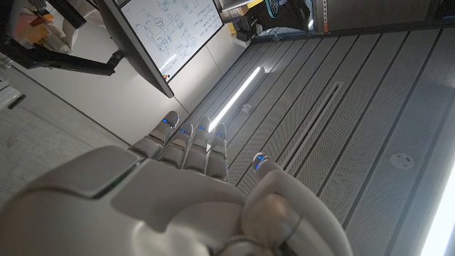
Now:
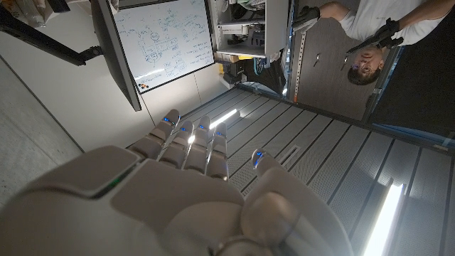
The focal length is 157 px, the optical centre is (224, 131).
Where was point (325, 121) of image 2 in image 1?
[372, 39]
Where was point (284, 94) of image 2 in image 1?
[310, 27]
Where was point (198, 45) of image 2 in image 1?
[202, 11]
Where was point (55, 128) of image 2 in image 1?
[113, 138]
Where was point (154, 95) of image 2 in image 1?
[177, 81]
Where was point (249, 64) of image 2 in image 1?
[261, 9]
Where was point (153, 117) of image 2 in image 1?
[181, 102]
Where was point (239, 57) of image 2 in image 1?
[249, 6]
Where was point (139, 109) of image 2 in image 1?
[172, 95]
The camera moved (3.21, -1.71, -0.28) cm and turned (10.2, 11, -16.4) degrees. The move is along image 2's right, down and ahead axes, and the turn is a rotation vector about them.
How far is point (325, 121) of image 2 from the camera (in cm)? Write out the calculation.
In image 1: (372, 39)
Lens distortion: small, but non-square pixels can throw off triangulation
Depth ≈ 207.2 cm
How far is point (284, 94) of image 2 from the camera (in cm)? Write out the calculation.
In image 1: (310, 27)
Lens distortion: small, but non-square pixels can throw off triangulation
Depth ≈ 248.5 cm
